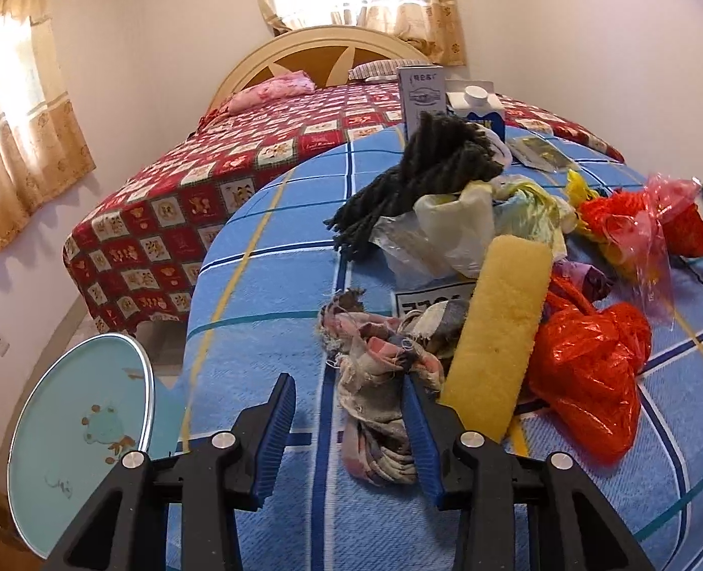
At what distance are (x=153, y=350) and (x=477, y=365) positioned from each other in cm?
130.1

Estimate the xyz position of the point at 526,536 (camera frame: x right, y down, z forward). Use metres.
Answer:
(0.062, 0.087, 0.070)

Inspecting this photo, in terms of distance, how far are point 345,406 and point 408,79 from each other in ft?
1.21

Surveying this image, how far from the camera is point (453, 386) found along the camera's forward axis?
100mm

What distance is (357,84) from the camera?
1960mm

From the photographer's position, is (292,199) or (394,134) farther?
(394,134)

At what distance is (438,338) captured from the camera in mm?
119

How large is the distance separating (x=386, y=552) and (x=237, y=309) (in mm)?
163

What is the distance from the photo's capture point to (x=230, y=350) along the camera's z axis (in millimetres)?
164

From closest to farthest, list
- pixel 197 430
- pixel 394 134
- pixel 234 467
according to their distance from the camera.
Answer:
1. pixel 234 467
2. pixel 197 430
3. pixel 394 134

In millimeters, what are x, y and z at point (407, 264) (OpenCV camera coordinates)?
(30, -11, 167)

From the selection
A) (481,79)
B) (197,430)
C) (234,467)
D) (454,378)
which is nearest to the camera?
(234,467)

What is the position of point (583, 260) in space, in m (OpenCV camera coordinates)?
(0.175, -0.022, 0.190)

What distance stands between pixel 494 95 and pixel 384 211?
1.007 feet

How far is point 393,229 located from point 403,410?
0.10m

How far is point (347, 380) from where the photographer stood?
0.373ft

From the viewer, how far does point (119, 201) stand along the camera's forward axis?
679 millimetres

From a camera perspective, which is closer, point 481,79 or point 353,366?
point 353,366

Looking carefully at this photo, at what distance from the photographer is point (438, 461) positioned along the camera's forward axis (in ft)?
0.22

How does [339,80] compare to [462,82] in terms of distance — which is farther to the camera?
[339,80]

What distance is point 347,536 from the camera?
0.09 metres

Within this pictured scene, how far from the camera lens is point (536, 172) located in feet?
1.06

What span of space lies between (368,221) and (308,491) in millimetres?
152
